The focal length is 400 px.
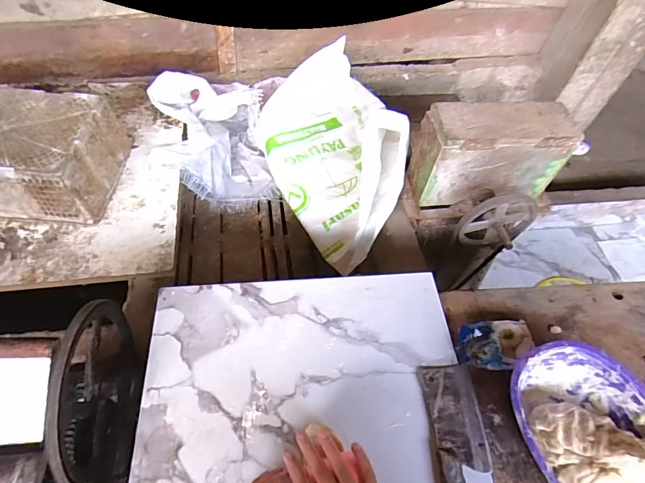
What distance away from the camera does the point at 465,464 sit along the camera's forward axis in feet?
1.847

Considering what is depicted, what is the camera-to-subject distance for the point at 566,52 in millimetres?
1602

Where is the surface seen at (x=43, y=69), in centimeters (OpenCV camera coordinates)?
(-95.1, -58.7, 136.5)

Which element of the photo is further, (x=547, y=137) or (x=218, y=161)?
(x=218, y=161)

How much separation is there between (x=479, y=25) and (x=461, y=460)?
5.233ft

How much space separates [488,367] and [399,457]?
0.665 ft

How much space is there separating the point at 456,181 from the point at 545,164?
0.741 ft

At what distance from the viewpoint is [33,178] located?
92.6 centimetres

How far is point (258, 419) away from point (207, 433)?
0.242 feet

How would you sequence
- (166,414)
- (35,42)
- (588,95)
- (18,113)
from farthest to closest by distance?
(588,95), (35,42), (18,113), (166,414)

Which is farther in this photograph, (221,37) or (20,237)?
(221,37)

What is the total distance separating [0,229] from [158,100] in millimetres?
562

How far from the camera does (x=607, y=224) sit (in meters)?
1.949

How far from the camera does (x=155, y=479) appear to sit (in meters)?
0.541

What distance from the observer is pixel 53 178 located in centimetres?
92.6

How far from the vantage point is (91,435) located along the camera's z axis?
1.932ft

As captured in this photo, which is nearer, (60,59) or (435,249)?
(435,249)

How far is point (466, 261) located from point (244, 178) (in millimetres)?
792

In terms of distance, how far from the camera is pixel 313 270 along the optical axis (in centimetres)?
122.1

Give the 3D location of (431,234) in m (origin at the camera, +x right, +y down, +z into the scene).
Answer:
(0.305, -0.020, 1.118)

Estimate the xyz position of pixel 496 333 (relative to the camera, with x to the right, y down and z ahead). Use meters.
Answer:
(0.293, 0.156, 0.676)

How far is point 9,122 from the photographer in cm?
101.9

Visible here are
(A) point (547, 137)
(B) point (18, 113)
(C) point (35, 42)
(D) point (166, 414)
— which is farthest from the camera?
(C) point (35, 42)
